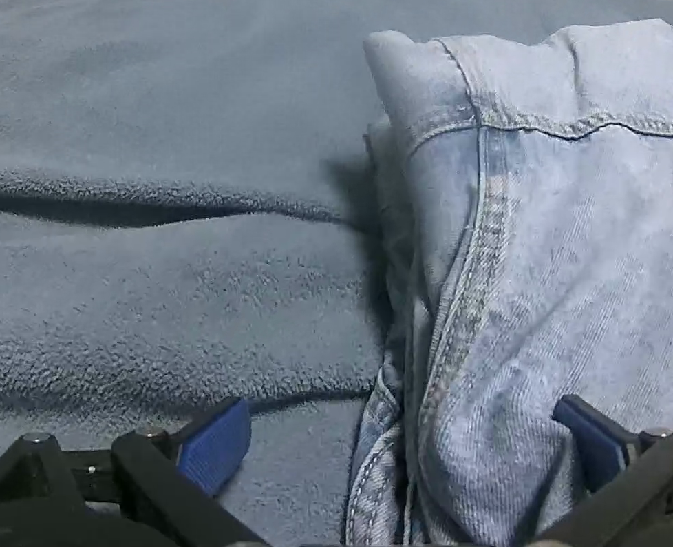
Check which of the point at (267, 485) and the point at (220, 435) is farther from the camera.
point at (267, 485)
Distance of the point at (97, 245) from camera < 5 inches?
Nope
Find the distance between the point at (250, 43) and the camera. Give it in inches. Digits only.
16.7
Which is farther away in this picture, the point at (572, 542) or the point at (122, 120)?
point at (122, 120)
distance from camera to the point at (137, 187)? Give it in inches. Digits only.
10.6
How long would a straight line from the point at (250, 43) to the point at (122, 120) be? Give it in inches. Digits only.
6.3
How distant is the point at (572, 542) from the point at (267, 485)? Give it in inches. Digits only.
5.9
